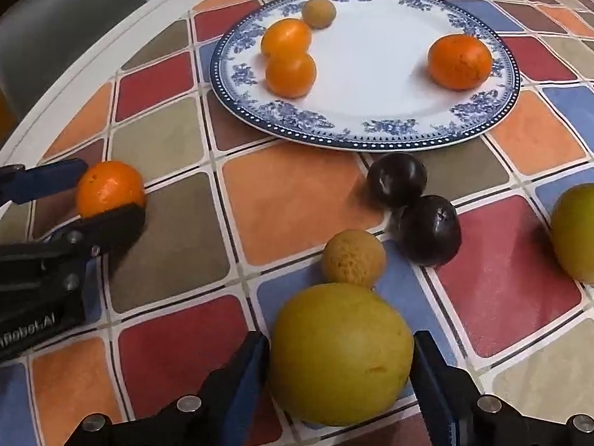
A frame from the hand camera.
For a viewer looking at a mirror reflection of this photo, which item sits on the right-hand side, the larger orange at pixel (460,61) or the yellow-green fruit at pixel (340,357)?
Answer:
the yellow-green fruit
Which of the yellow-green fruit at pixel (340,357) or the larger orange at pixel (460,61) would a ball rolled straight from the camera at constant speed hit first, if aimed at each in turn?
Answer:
the yellow-green fruit
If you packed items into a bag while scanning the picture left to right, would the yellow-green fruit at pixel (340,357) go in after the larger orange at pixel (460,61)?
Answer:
no
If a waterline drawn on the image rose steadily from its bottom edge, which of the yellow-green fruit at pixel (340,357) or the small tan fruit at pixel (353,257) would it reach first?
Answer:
the yellow-green fruit
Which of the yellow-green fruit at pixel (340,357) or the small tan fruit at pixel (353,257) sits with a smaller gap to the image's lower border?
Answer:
the yellow-green fruit
